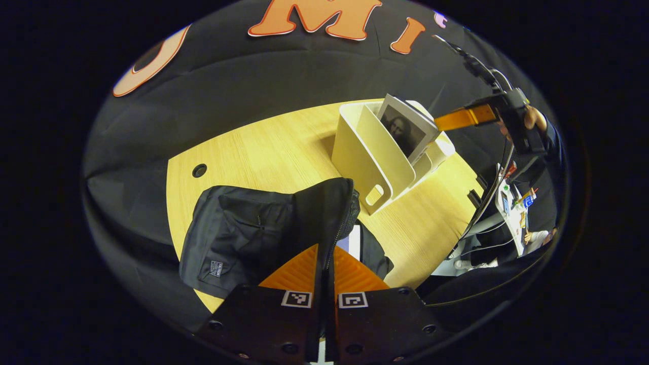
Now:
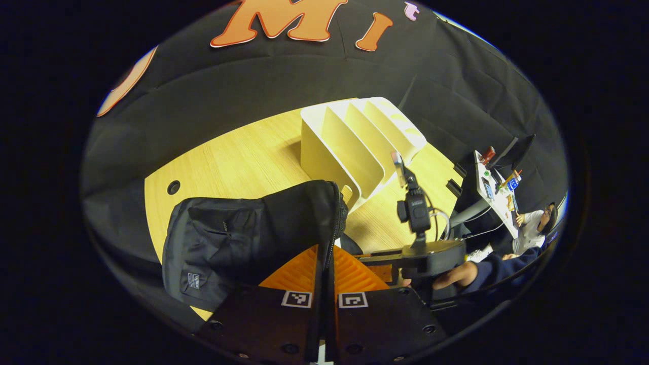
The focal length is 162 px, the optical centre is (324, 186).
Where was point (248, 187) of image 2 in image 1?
[278, 178]
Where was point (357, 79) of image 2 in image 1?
[391, 80]
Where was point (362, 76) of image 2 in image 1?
[396, 78]
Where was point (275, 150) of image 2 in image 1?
[306, 143]
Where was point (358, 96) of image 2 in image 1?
[392, 97]
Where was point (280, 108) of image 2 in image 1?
[313, 102]
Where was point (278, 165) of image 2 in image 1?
[309, 158]
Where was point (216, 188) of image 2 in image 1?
[244, 175]
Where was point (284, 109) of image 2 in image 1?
[317, 103]
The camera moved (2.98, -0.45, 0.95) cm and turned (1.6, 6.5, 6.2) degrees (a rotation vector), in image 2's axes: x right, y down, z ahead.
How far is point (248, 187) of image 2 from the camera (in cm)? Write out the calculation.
Match in image 1: (278, 178)
Lens distortion: small
With the camera's turn undone = (278, 178) rotated by (-1.6, -6.5, -6.2) degrees = (257, 189)
Disparity in x = 257 - 248 = 9 px, too small to triangulate
Depth: about 41.1 cm
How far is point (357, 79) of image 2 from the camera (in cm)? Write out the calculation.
Match in image 1: (391, 80)
Lens distortion: too large to triangulate
Depth: about 56.6 cm
